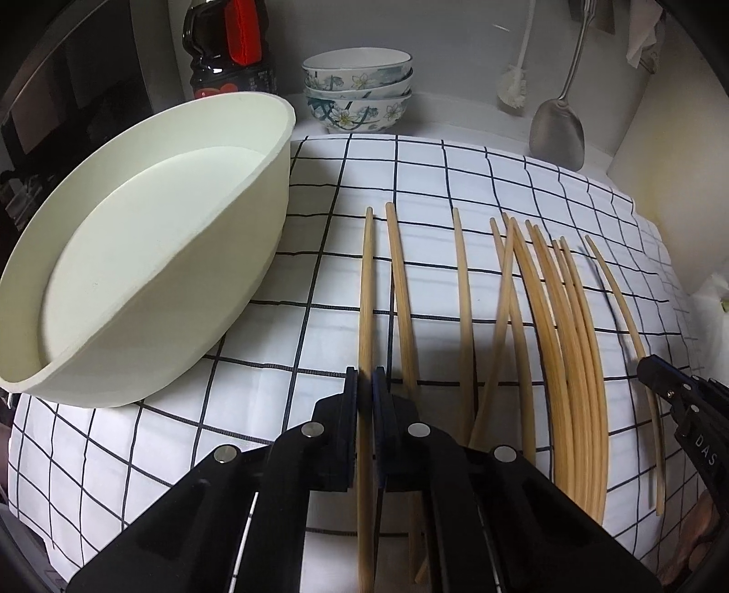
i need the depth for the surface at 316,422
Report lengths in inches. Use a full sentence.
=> From the viewpoint of this photo, the surface at 316,422 is 3.2 inches away.
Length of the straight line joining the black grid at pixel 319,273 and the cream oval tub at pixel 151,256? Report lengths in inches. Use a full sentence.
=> A string stretched from the black grid at pixel 319,273 to the cream oval tub at pixel 151,256 would measure 4.7 inches.
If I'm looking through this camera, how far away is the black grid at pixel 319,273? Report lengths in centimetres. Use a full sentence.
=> The distance from the camera to the black grid at pixel 319,273 is 17.0 centimetres.
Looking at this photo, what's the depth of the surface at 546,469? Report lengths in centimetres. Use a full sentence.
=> From where the picture was taken, the surface at 546,469 is about 10.8 centimetres away.
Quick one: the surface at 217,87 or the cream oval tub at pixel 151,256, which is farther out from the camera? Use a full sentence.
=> Comparing how far the cream oval tub at pixel 151,256 and the surface at 217,87 are from the camera, the farther is the surface at 217,87.
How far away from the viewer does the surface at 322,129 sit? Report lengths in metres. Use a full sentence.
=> Seen from the camera, the surface at 322,129 lies at a depth of 0.288 metres.
